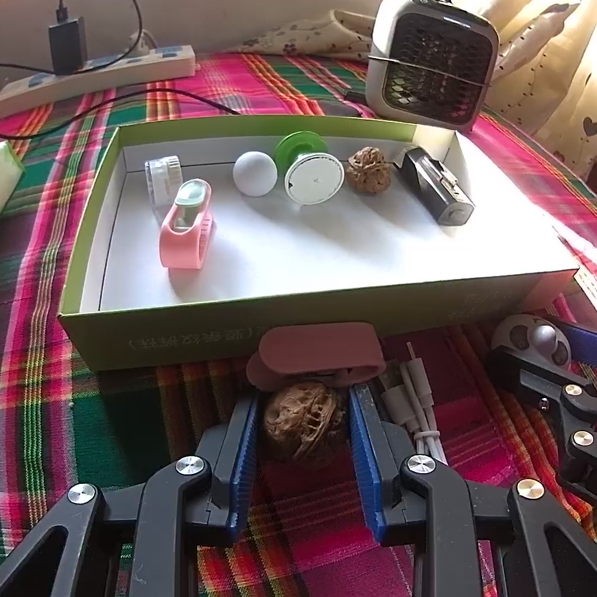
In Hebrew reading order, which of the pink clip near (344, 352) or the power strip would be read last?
the power strip

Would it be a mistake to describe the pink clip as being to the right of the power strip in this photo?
no

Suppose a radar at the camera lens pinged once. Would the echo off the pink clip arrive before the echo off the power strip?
yes

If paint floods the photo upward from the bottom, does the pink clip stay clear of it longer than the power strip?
no

